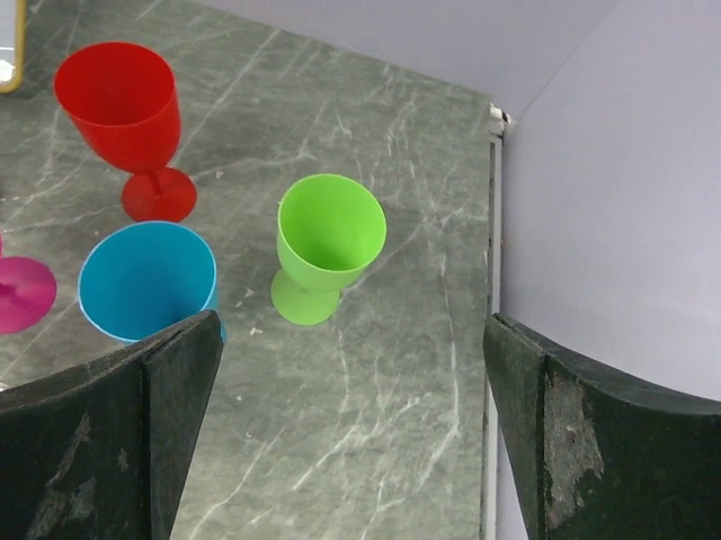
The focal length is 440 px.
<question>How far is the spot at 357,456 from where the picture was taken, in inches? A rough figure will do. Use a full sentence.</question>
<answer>The spot at 357,456 appears at a camera distance of 17 inches.</answer>
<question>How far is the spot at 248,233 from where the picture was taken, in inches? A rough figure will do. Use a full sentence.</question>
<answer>The spot at 248,233 appears at a camera distance of 19 inches.</answer>
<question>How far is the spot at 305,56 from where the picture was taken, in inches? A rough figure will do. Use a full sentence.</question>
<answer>The spot at 305,56 appears at a camera distance of 24 inches.</answer>
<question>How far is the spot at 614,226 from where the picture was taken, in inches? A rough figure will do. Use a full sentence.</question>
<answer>The spot at 614,226 appears at a camera distance of 16 inches.</answer>
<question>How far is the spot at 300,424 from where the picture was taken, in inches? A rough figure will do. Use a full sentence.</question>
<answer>The spot at 300,424 appears at a camera distance of 17 inches.</answer>
